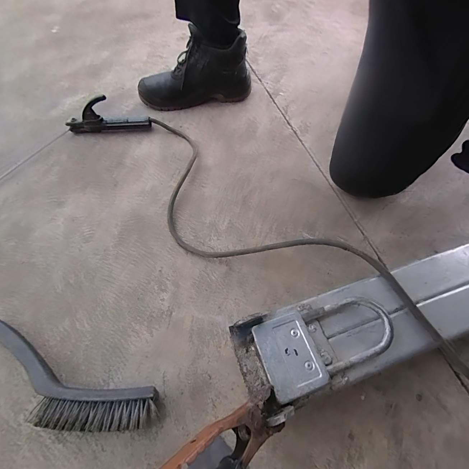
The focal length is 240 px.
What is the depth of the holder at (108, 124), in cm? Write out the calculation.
Edges: (65, 125), (150, 118)
Real size ≈ 20.0 cm
Apparent size = √((150 - 65)² + (125 - 118)²) = 85 px
Distance from the camera = focal length × real size / apparent size = 240 × 20.0 / 85 = 56.5 cm
